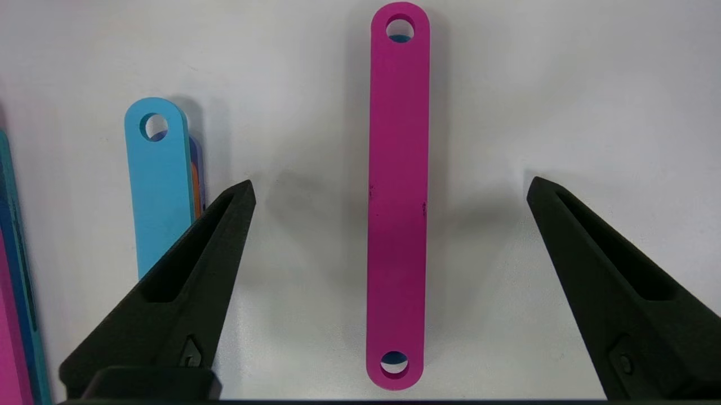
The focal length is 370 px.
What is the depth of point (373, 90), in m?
0.120
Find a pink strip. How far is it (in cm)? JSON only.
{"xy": [397, 197], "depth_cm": 12.1}
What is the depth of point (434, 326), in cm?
13.2
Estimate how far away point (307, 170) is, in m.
0.133
